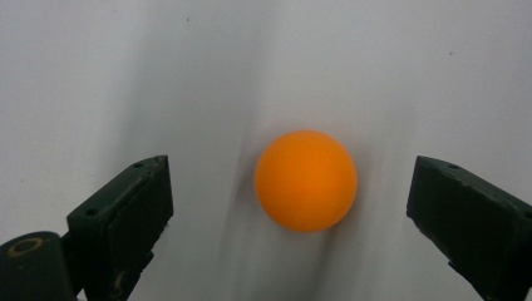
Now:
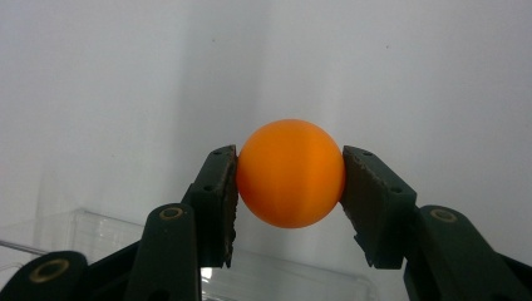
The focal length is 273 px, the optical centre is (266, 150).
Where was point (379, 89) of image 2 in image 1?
[433, 117]
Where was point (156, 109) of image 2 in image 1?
[94, 116]
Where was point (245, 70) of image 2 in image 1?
[233, 70]
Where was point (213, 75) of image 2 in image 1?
[185, 73]
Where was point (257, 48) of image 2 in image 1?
[254, 38]
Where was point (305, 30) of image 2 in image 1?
[328, 18]
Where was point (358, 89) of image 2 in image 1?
[401, 114]
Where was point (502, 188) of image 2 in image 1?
out of view
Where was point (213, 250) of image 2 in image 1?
on the gripper
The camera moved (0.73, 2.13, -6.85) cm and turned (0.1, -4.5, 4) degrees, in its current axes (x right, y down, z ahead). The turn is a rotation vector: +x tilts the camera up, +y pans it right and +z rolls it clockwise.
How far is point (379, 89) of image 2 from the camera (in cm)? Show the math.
Match in image 1: (433, 117)
Lens distortion: small
Without the rotation = (433, 117) rotated by (-0.1, 4.5, -4) degrees = (461, 103)
Parallax in x = 461 - 379 = 82 px
Pixels from centre = 461 - 266 = 195 px
Depth = (focal length * move right - pixels from centre * move ahead) / parallax = (273 * 0.73 - 195 * (-6.85)) / 82 = (199.29 - (-1335.75)) / 82 = 1535.04 / 82 = 18.7 cm
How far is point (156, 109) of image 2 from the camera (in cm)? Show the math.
Match in image 1: (94, 116)
Lens distortion: small
Without the rotation = (94, 116) rotated by (-0.1, 4.5, -4) degrees = (121, 129)
Parallax in x = 121 - 156 = -35 px
Pixels from centre = 121 - 266 = -145 px
Depth = (focal length * move right - pixels from centre * move ahead) / parallax = (273 * 0.73 - (-145) * (-6.85)) / (-35) = (199.29 - 993.25) / (-35) = -793.96 / (-35) = 22.7 cm
